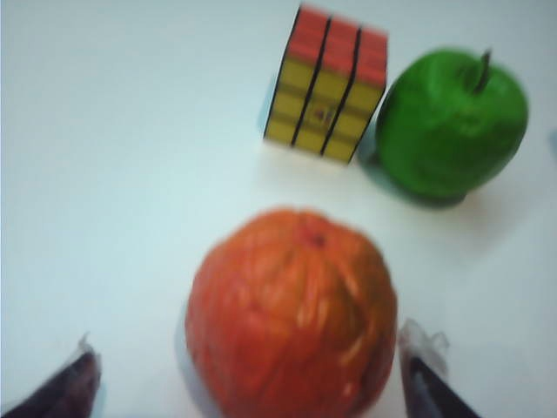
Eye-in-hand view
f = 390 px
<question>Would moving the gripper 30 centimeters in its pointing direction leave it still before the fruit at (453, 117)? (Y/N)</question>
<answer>N</answer>
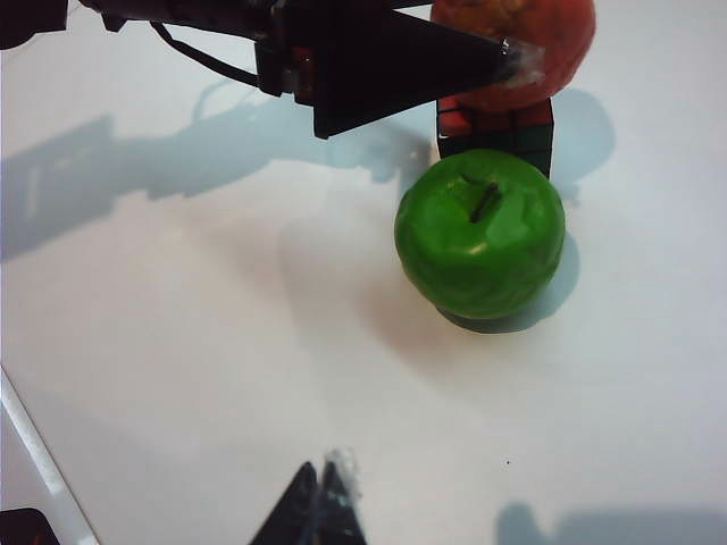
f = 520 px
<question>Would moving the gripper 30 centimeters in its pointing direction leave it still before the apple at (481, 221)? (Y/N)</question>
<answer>N</answer>
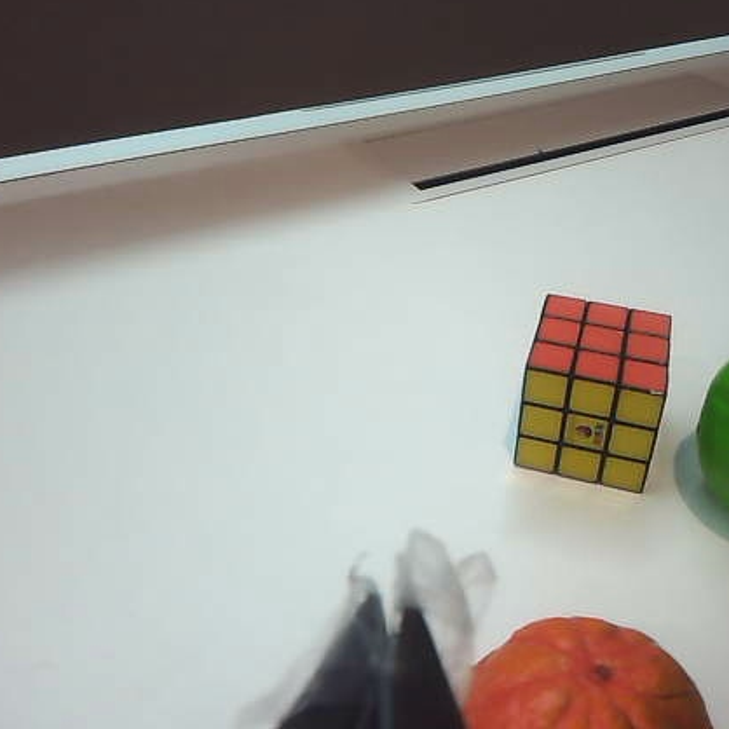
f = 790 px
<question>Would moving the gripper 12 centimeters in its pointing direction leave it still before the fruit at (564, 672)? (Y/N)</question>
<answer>N</answer>
